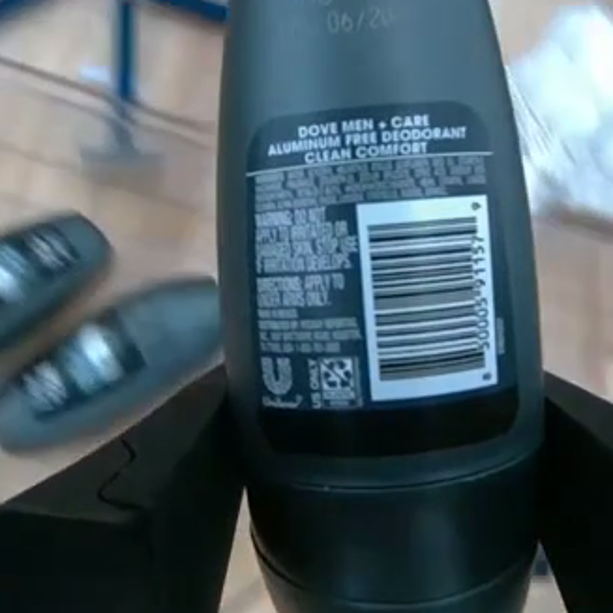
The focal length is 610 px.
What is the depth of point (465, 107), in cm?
7.1
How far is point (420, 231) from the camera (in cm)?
6.9
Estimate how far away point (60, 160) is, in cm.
31.7
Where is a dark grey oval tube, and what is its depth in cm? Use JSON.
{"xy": [381, 282], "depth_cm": 6.9}
